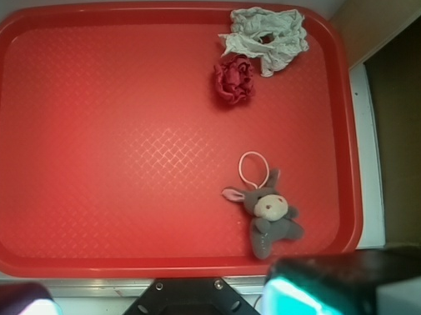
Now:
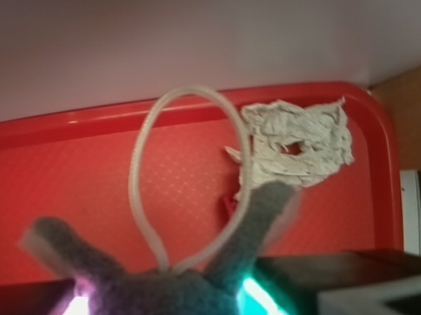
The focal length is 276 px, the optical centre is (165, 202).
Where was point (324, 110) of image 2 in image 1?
[286, 13]
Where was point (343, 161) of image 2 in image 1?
[301, 48]
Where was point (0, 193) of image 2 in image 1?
[48, 58]
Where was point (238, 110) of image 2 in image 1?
[228, 13]
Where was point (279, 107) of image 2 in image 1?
[256, 11]
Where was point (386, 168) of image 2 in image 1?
[338, 68]
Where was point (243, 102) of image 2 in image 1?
[231, 9]
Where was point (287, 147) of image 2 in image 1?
[261, 38]
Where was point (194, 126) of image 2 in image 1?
[196, 27]
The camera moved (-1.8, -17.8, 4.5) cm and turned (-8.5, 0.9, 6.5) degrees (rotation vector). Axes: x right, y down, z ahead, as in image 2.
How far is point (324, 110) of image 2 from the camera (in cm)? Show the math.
Match in image 1: (286, 13)
Lens distortion: too large to triangulate
Depth by eye: about 18.9 cm
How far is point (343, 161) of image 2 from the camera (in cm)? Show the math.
Match in image 1: (301, 48)
Lens distortion: too large to triangulate
Depth by eye: about 19.6 cm
